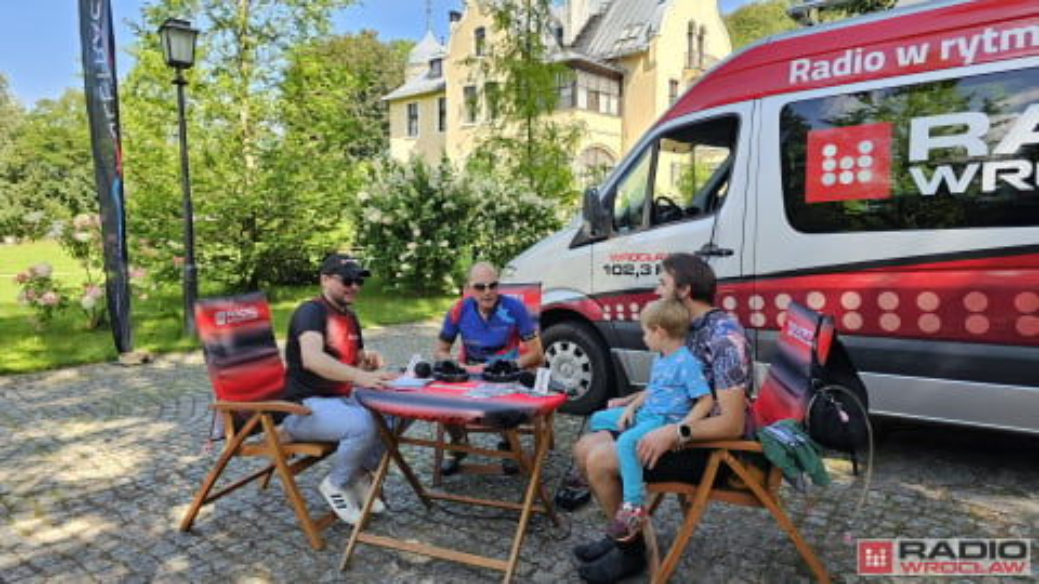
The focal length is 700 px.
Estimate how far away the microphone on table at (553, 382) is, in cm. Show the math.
Endpoints: (518, 381), (578, 391)
Real size ≈ 30.5 cm
Size in pixels = sqrt((578 - 518)^2 + (391 - 381)^2) = 61 px
Depth = focal length * real size / size in pixels = 700 * 30.5 / 61 = 350.0 cm
